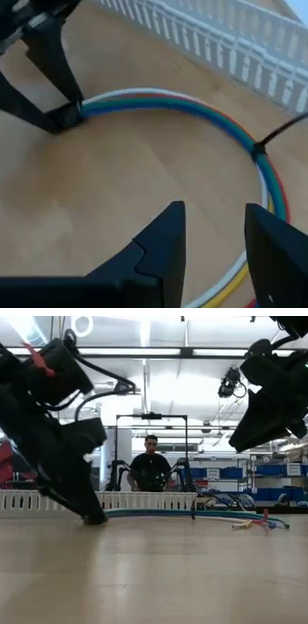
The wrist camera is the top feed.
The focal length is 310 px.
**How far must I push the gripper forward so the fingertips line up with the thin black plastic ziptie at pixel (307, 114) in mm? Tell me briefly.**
I'd say 153 mm.

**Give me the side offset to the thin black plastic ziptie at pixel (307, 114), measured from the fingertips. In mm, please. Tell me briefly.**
Roughly 91 mm to the right.

